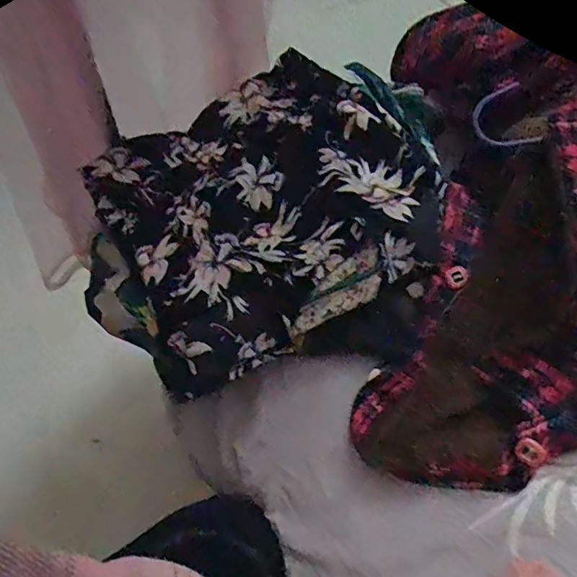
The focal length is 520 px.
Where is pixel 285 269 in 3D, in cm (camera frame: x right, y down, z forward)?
(-0.3, -1.8, 48.1)

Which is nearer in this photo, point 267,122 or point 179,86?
point 267,122

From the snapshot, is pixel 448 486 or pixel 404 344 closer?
pixel 448 486

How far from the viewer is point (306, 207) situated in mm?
502

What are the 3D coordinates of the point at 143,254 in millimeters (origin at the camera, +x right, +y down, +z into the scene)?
(-144, -34, 519)

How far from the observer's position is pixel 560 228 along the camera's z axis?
17.10 inches

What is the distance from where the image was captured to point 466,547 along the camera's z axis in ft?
1.424

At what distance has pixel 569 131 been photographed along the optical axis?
1.428 feet

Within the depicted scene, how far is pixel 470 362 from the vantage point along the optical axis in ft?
1.517

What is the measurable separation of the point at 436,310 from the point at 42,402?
0.620 meters

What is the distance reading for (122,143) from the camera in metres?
0.591

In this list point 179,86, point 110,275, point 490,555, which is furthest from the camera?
point 179,86

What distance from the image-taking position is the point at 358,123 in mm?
563

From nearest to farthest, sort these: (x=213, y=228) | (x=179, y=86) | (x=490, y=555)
(x=490, y=555) → (x=213, y=228) → (x=179, y=86)

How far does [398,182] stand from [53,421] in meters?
0.653

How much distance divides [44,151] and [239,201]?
181 mm

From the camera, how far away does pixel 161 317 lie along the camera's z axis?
0.490m

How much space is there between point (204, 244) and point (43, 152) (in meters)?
0.164

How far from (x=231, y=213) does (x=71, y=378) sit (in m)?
0.456

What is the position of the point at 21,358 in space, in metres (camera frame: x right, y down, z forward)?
(-0.367, 0.096, 0.720)

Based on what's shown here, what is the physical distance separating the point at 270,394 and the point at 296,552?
138mm

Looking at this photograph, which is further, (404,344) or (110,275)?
(110,275)

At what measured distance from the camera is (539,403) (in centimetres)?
44.2
